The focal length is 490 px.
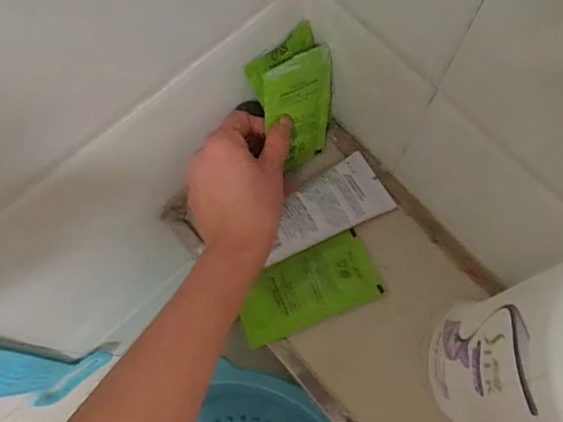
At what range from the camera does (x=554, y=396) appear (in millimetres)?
200

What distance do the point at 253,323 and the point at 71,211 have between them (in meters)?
0.162

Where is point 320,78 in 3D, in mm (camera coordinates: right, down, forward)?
(30, -102, 379)

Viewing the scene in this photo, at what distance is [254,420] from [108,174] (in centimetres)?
58.2

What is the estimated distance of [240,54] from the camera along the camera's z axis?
337 mm

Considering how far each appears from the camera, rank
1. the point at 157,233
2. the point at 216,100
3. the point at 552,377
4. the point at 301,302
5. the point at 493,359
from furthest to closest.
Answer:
1. the point at 157,233
2. the point at 301,302
3. the point at 216,100
4. the point at 493,359
5. the point at 552,377

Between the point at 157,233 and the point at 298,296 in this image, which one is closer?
the point at 298,296

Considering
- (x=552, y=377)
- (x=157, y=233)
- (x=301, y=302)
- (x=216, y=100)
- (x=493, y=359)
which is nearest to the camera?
(x=552, y=377)

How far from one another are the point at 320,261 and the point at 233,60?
0.177 m

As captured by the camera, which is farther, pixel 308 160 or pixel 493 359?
pixel 308 160

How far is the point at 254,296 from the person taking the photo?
0.400m

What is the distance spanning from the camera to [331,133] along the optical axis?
448 millimetres

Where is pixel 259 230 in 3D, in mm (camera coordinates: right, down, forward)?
(-14, 13, 323)

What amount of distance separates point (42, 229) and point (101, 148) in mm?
73

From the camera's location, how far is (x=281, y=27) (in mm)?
348

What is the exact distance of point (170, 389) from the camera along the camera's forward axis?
25.5 centimetres

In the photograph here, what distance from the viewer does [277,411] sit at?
31.10 inches

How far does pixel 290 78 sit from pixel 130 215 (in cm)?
17.5

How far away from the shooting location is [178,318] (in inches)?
10.80

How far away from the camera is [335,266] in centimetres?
40.9

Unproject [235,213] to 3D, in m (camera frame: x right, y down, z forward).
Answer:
(-0.030, 0.001, 0.317)

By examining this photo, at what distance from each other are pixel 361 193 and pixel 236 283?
6.41 inches
